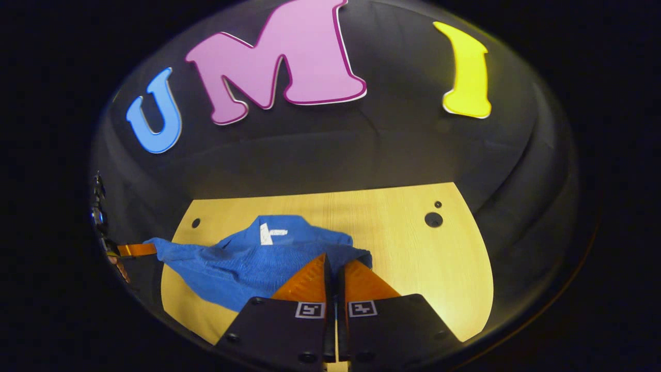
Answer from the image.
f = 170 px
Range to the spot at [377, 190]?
51.1 centimetres.
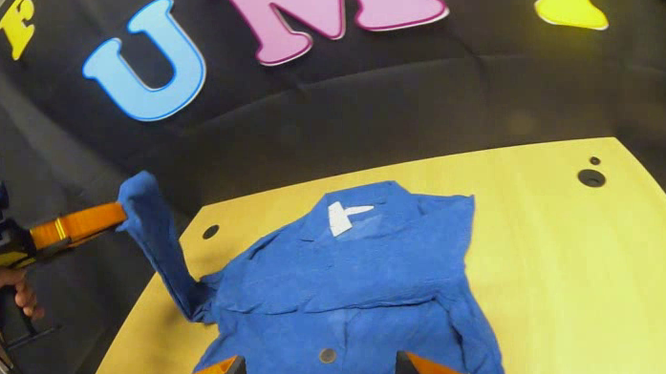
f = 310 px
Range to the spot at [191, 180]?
82.4 centimetres.
